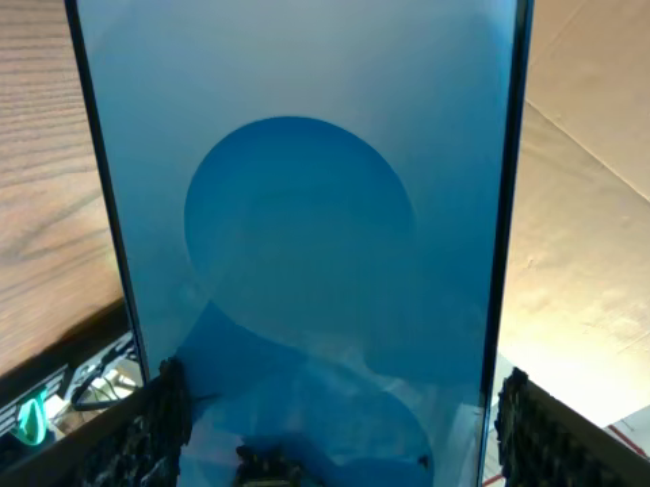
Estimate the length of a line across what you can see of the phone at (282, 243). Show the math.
True size ≈ 7.5 cm
Endpoints: (115, 243), (507, 243)
Size in pixels = 507 - 115 = 392 px
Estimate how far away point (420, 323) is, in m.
0.085
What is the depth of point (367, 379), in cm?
9.0
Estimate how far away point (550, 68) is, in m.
0.725
